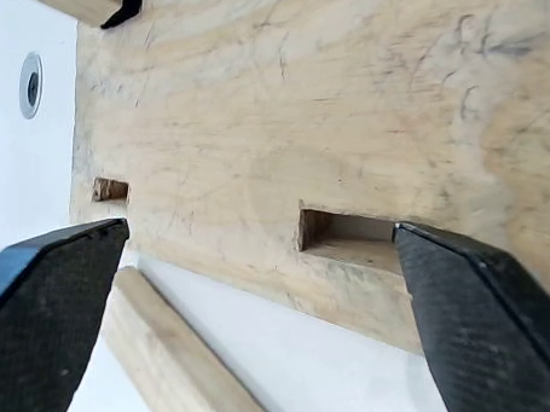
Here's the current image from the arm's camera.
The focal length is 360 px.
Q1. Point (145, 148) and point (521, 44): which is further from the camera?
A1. Point (145, 148)

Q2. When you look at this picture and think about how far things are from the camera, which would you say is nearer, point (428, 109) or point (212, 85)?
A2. Point (428, 109)

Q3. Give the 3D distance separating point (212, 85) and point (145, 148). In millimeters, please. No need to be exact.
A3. 47 mm

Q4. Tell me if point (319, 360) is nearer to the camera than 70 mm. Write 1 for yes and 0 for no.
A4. 0

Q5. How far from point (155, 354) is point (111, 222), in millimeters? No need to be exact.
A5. 98 mm

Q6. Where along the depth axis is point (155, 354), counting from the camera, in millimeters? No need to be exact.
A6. 165 mm

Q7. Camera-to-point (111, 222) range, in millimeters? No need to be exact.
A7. 92 mm

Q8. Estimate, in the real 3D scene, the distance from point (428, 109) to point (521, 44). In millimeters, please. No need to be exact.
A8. 21 mm

